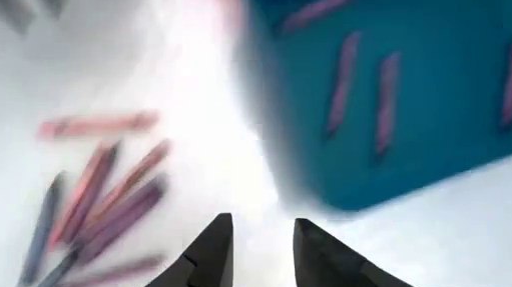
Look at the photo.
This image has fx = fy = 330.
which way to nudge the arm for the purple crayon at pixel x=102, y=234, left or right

left

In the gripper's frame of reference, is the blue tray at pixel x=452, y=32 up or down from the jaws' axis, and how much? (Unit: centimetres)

up by 7.6cm

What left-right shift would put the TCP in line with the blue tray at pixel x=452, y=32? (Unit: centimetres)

right by 18.3cm

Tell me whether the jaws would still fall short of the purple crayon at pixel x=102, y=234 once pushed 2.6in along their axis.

yes

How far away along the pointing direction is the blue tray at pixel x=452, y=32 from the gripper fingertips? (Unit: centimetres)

21.5cm

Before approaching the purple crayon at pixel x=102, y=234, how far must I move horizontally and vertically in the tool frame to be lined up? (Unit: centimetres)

left by 12.2cm, then down by 8.7cm

